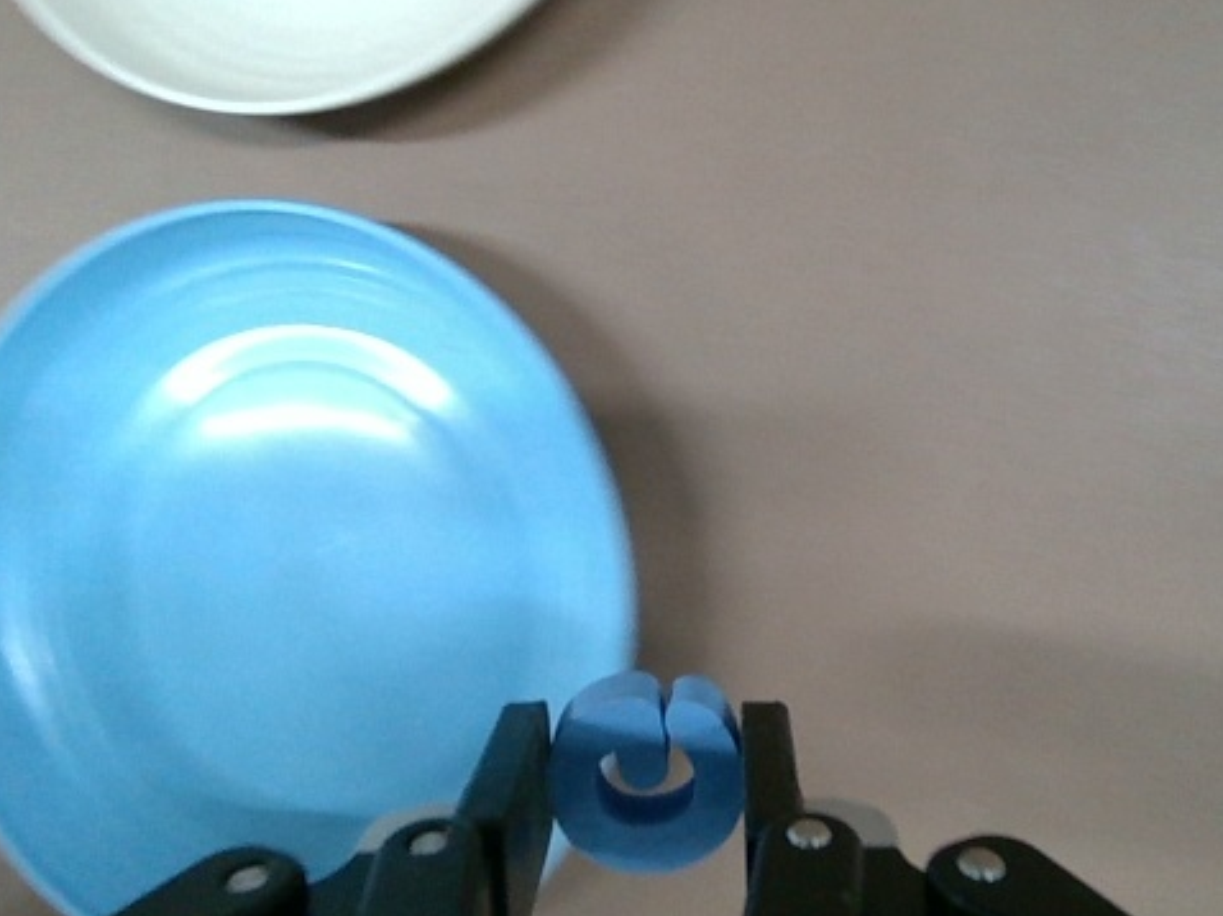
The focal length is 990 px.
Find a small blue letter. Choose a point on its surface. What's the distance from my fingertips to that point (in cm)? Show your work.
Where the fingertips would meet: pixel (643, 753), depth ≈ 16.4 cm
Small blue letter: pixel (648, 771), depth ≈ 14.5 cm
Ahead = object depth - fingertip depth = 14.5 - 16.4 = -1.9 cm
Right of the fingertips ≈ 0.2 cm
Down from the fingertips ≈ -0.4 cm
Straight-line distance = sqrt(ahead^2 + right^2 + down^2) = sqrt((-1.9)^2 + 0.2^2 + (-0.4)^2) = 2.0 cm
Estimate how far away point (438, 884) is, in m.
0.11
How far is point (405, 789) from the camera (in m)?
0.27
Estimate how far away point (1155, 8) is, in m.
0.23
